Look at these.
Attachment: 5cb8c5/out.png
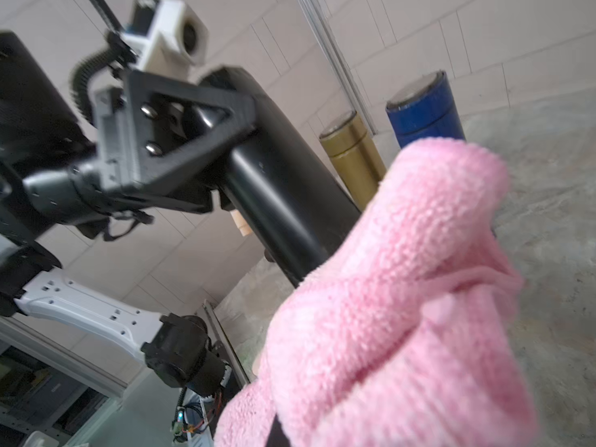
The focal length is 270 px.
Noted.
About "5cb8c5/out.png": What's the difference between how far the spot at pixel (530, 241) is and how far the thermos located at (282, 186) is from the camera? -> How much farther the spot at pixel (530, 241) is than the thermos located at (282, 186) from the camera: 6.8 in.
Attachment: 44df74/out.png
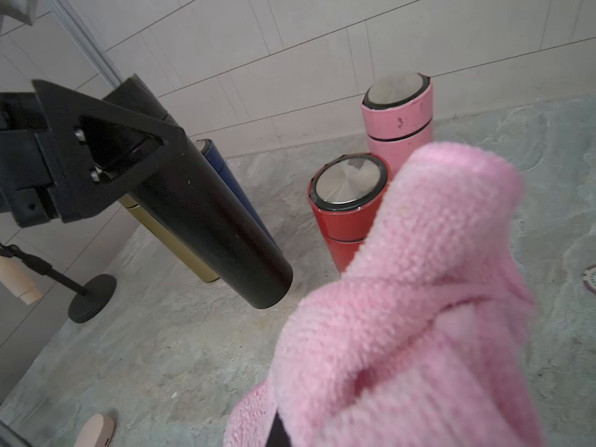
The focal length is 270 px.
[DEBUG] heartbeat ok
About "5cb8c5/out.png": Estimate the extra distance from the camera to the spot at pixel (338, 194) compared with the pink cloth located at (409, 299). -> Relative to the camera, the spot at pixel (338, 194) is deeper than the pink cloth located at (409, 299) by 4.3 in.
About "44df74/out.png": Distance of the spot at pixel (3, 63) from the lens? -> The scene depth at the spot at pixel (3, 63) is 24.3 in.
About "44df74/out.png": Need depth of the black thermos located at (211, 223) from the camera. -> The camera is separated from the black thermos located at (211, 223) by 9.5 in.
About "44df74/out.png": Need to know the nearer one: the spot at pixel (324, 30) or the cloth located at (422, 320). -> Between the spot at pixel (324, 30) and the cloth located at (422, 320), the one more in the foreground is the cloth located at (422, 320).
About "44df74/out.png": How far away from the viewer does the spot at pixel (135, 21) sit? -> The spot at pixel (135, 21) has a depth from the camera of 25.1 in.
